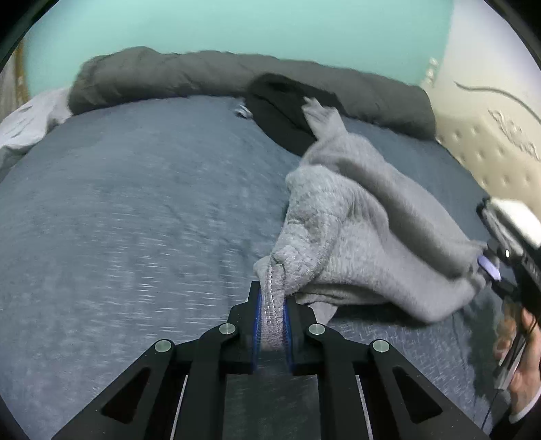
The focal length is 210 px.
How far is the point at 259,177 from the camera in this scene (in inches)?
14.10

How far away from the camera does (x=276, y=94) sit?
59.2cm

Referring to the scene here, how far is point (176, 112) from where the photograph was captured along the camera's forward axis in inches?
21.31

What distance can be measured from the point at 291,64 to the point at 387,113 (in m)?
0.49

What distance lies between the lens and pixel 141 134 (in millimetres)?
425

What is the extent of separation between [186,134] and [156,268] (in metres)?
0.36

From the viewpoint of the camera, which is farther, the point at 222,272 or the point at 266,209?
the point at 266,209

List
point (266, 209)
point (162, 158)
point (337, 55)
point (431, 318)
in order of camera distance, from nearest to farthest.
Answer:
point (431, 318), point (266, 209), point (162, 158), point (337, 55)

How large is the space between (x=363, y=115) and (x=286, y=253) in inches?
36.65

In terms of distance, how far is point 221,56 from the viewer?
645 millimetres

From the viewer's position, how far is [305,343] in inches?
2.77

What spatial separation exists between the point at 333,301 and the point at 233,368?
0.11m

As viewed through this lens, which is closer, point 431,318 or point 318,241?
point 318,241

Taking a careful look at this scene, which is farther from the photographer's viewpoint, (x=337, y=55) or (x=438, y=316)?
(x=337, y=55)

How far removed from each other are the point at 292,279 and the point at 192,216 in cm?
19.8

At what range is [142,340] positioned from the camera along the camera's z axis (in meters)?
0.15

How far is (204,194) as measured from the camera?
0.30 metres

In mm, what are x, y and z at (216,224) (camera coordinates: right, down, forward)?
(-70, 6, 269)

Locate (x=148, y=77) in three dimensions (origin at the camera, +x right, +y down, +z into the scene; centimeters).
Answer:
(-44.8, -53.4, 54.7)

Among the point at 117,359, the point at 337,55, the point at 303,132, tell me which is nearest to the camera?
the point at 117,359

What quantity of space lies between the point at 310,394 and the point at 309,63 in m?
1.09

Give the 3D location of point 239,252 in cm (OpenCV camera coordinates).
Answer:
(-3.7, 3.8, 24.6)

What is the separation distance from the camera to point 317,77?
72.2 cm
